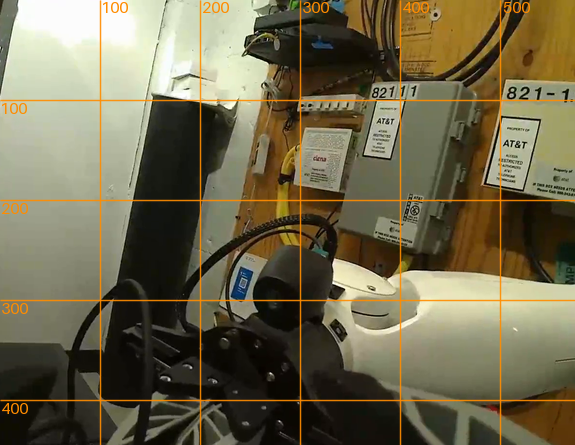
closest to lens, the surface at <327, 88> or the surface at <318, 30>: the surface at <318, 30>
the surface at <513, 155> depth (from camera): 3.1 ft
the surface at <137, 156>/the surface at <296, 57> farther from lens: the surface at <137, 156>
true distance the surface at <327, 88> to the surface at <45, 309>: 4.5 ft
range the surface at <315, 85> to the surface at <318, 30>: 1.0 ft
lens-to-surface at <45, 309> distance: 5.8 ft
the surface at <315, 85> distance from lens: 5.0 ft
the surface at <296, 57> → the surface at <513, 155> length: 2.3 ft
